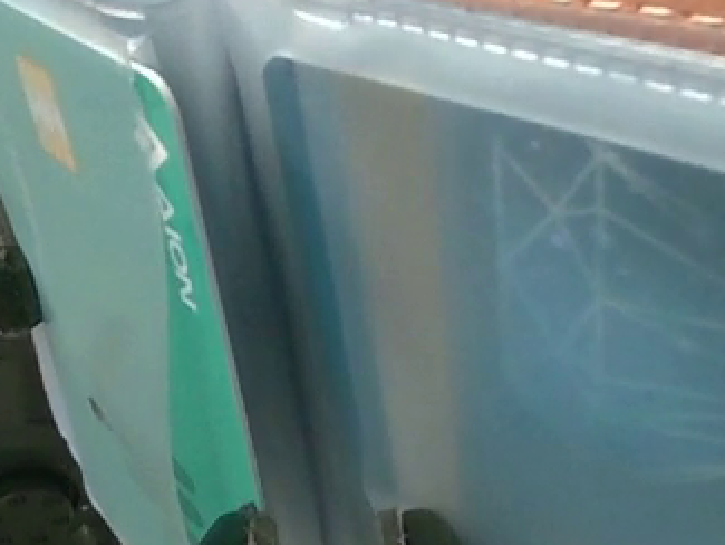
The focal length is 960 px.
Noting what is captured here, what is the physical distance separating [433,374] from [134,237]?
3.4 centimetres

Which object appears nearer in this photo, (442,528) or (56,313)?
(442,528)

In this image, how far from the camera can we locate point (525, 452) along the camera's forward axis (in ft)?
0.271

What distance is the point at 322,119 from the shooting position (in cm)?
7.6

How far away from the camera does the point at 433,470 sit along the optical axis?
3.62 inches

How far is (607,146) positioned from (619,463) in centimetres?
2.8

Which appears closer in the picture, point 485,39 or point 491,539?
point 485,39

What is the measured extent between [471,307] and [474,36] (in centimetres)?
2.4

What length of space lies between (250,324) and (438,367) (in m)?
0.020

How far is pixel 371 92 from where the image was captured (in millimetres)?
71

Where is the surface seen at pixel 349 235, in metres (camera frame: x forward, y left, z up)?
(0.083, 0.001, 0.003)

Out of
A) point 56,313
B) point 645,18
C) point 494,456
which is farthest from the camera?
point 56,313

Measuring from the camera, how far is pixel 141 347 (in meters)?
0.109

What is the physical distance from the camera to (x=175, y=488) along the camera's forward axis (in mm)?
119

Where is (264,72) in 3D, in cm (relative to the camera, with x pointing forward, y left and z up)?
(7.7, 0.8, 1.6)

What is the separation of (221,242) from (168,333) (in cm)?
1.6

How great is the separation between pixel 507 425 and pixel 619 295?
19 mm

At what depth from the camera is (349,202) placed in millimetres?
80

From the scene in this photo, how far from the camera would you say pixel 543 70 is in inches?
2.39

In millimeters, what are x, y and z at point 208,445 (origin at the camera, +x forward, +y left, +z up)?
(105, 17, -19)

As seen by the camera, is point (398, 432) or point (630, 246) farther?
point (398, 432)

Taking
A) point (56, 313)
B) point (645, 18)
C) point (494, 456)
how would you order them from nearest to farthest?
1. point (645, 18)
2. point (494, 456)
3. point (56, 313)

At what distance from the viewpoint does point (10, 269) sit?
126 mm
